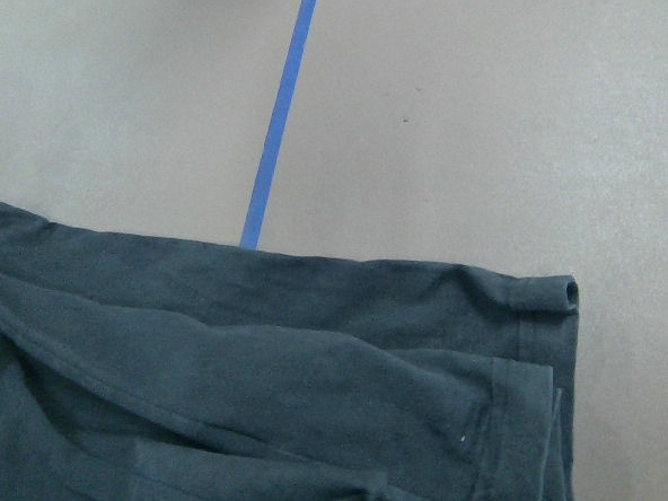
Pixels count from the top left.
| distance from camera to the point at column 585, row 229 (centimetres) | 24 |
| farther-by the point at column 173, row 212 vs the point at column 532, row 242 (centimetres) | 5 |
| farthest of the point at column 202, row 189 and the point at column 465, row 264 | point at column 202, row 189 |
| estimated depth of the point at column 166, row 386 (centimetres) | 23 |
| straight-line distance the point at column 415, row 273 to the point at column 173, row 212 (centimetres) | 14 |
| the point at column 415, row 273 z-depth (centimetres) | 24 |
